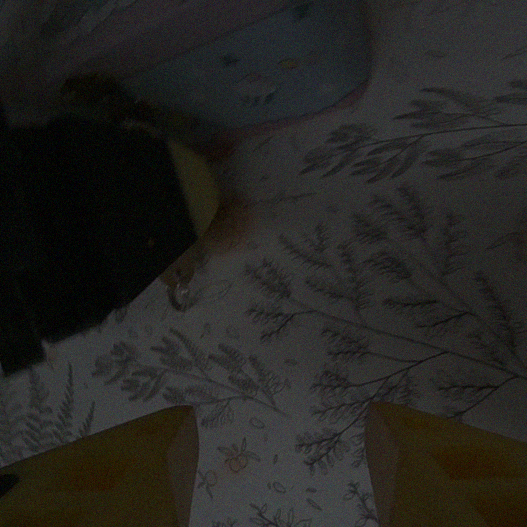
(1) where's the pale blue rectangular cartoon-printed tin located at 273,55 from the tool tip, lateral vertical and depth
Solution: Left 0.1 centimeters, up 7.4 centimeters, forward 8.7 centimeters.
